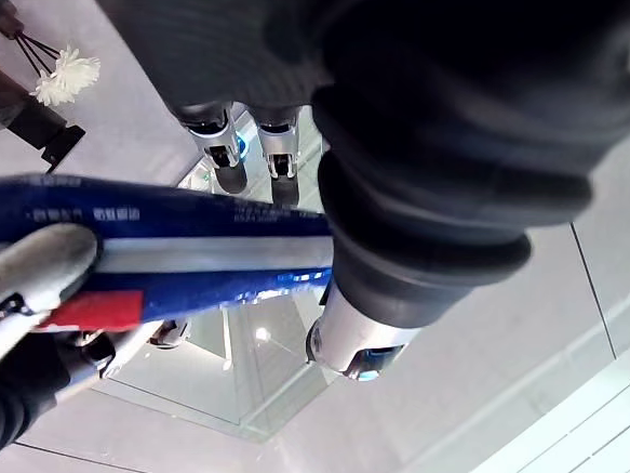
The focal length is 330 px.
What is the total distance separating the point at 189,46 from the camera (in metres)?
0.08

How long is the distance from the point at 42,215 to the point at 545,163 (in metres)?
0.15

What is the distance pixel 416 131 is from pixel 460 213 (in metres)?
0.02

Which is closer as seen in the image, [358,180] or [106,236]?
[358,180]

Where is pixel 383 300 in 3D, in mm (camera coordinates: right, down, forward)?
(21, 20, 98)

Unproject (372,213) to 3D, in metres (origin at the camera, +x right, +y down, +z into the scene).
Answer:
(0.013, -0.005, 0.076)

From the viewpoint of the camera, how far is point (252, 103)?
10.0cm

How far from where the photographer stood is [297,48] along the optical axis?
0.07 metres

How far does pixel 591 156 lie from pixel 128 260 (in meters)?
0.14

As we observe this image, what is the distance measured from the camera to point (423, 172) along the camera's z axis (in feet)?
0.20

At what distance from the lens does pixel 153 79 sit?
0.10m

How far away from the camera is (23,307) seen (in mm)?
101

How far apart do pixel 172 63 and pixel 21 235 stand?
80mm

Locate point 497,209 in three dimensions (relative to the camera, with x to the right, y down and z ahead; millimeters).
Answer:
(36, -5, 64)

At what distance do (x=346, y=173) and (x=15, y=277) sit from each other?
102mm

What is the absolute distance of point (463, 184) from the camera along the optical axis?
0.201 ft

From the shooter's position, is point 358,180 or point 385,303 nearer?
point 358,180

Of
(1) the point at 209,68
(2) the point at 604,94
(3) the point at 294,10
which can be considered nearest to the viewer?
(2) the point at 604,94

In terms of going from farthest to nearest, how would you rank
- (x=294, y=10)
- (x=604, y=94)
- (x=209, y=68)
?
(x=209, y=68)
(x=294, y=10)
(x=604, y=94)

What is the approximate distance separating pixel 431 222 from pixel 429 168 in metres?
0.01

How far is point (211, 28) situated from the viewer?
0.08 metres

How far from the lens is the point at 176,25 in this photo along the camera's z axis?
76 mm

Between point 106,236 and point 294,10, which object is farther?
point 106,236
